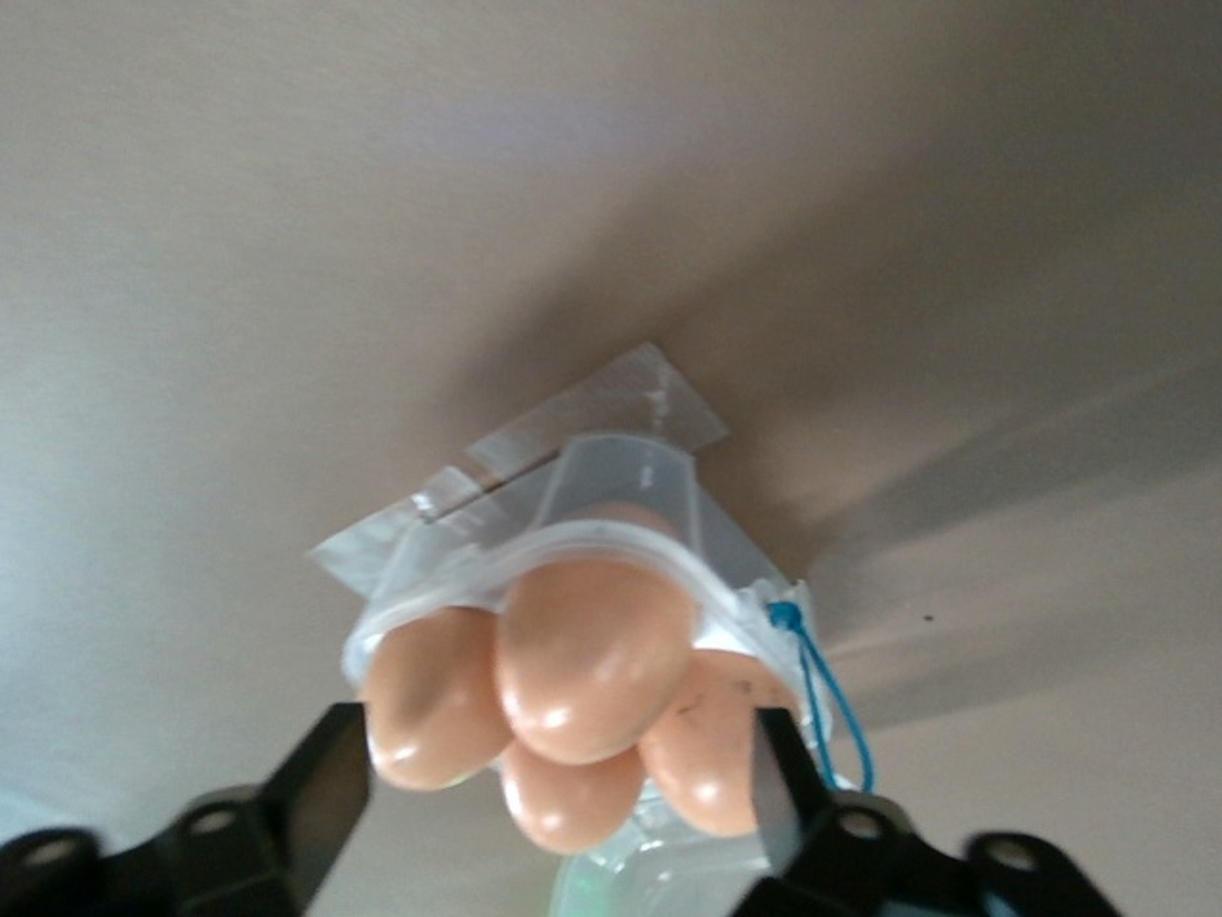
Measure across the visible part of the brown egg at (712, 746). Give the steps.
Real size ≈ 4.2 cm
Edges: (684, 819), (747, 657)
Size in the image = √((747 − 684)² + (819 − 657)²) = 174 px
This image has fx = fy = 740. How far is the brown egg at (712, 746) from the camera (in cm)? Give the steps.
Distance = focal length × real size / size in the image = 740 × 4.2 / 174 = 17.9 cm
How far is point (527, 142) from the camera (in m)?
0.13
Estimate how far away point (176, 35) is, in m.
0.12
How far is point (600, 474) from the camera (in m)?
0.17
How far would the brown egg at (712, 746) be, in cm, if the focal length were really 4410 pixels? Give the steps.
Distance = focal length × real size / size in the image = 4410 × 4.2 / 174 = 106.4 cm
